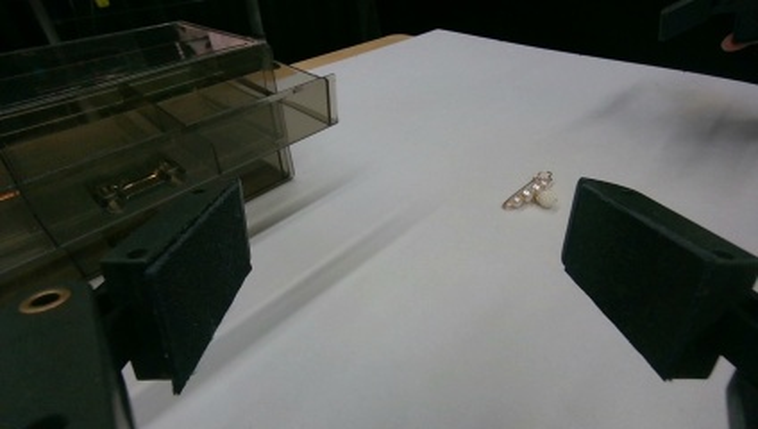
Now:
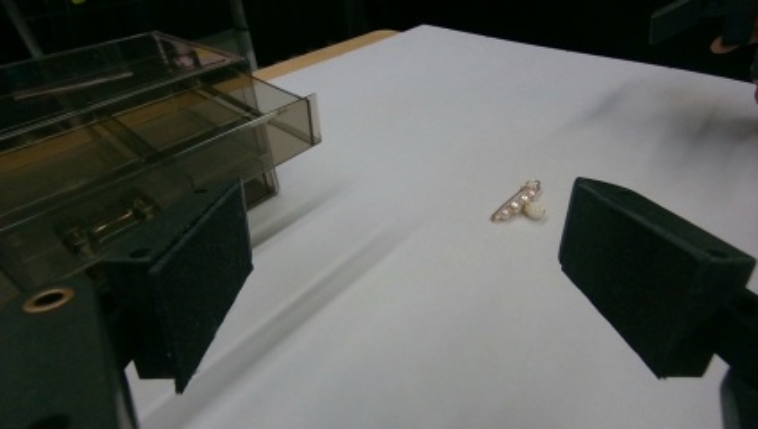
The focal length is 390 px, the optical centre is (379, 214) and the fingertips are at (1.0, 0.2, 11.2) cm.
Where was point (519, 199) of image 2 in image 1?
[531, 188]
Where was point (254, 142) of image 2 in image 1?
[272, 125]
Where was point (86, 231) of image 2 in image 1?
[114, 187]
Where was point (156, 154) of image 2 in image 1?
[179, 124]
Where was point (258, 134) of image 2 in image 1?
[275, 116]
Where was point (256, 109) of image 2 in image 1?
[275, 92]
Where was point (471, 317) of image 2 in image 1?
[481, 297]
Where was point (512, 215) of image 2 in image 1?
[523, 203]
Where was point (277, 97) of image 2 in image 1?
[296, 77]
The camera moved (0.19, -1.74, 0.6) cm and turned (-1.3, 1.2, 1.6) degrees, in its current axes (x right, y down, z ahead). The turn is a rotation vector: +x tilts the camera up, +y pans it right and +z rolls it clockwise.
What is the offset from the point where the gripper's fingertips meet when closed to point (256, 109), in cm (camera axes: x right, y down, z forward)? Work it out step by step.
Same point in image 1: (275, 92)
Lens distortion: small
Without the rotation = (275, 92) rotated by (1.3, -1.2, -1.6) degrees = (262, 85)
Shift in y = 85 - 109 = -24 px
Pixels from centre = 85 - 214 = -129 px
Depth = (focal length * move down - pixels from centre * move ahead) / shift = (390 * (-1.74) - (-129) * 0.6) / (-24) = (-678.6 - (-77.4)) / (-24) = -601.2 / (-24) = 25.1 cm
Right of the camera = (x - centre x) * depth / focal length = (256 - 379) * 25.1 / 390 = -7.9 cm
Down from the camera = (y - centre y) * depth / focal length = (109 - 214) * 25.1 / 390 = -6.8 cm
Offset = (right, down, depth) - fingertips = (-7.9, -6.8, 25.1) - (1.0, 0.2, 11.2) = (-8.9, -7.0, 13.9) cm
Between the fingers? no
